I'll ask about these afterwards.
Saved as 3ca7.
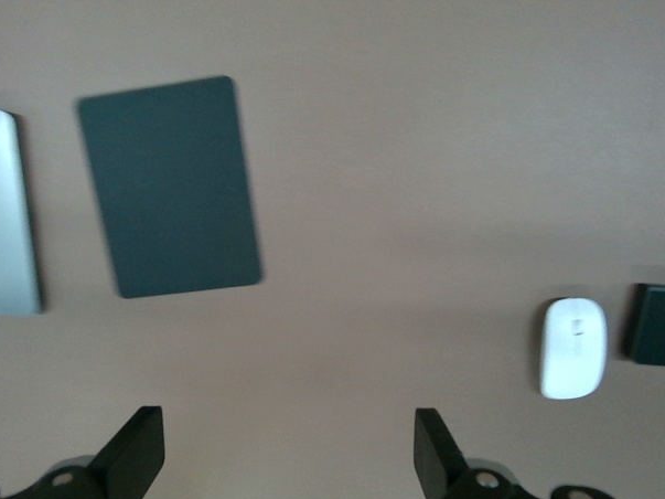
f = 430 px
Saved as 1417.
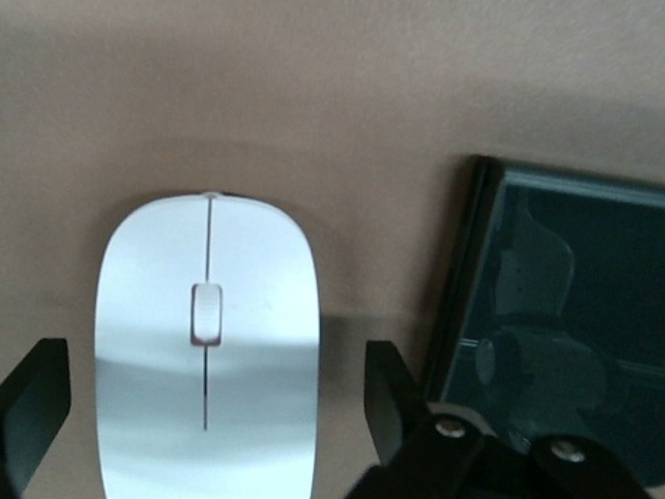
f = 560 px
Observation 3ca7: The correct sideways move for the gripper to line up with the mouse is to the right.
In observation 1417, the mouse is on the left.
